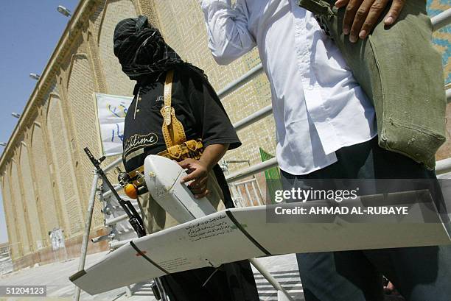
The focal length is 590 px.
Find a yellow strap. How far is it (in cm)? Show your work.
Location: (170, 118)
Edge pixels: (167, 71), (175, 154)
Size in the image = √((175 − 167)² + (154 − 71)²) = 83 px
Real size ≈ 34.3 cm
Distance from the camera = focal length × real size ÷ size in the image = 590 × 34.3 ÷ 83 = 243.8 cm
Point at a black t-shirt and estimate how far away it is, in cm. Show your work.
Location: (187, 111)
Edge pixels: (124, 130), (219, 104)
Size in the image = √((219 − 124)² + (130 − 104)²) = 98 px
Real size ≈ 41.8 cm
Distance from the camera = focal length × real size ÷ size in the image = 590 × 41.8 ÷ 98 = 251.7 cm
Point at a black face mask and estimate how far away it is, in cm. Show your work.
Location: (144, 49)
Edge pixels: (114, 29), (203, 73)
Size in the image = √((203 − 114)² + (73 − 29)²) = 99 px
Real size ≈ 43.5 cm
Distance from the camera = focal length × real size ÷ size in the image = 590 × 43.5 ÷ 99 = 259.2 cm
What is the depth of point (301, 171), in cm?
189.0
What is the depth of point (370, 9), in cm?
169.8
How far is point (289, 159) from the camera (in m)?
1.941
